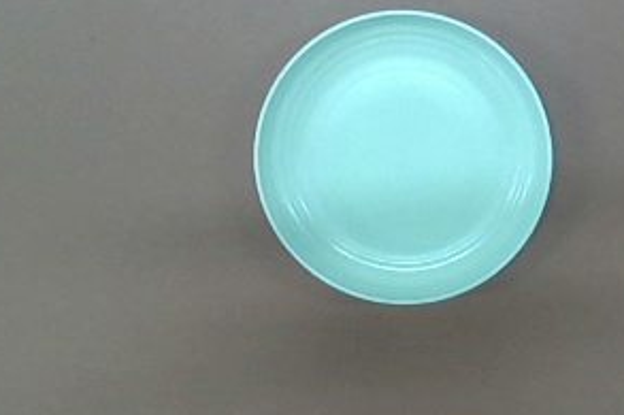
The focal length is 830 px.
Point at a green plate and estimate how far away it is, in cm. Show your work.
Location: (401, 154)
Endpoints: (254, 157), (550, 157)
Size in pixels = 550 − 254 = 296 px
Actual size ≈ 19.6 cm
Depth = focal length × actual size ÷ size in pixels = 830 × 19.6 ÷ 296 = 55.0 cm
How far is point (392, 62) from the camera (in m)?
0.55
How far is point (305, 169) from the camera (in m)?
0.56
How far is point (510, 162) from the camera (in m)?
0.56
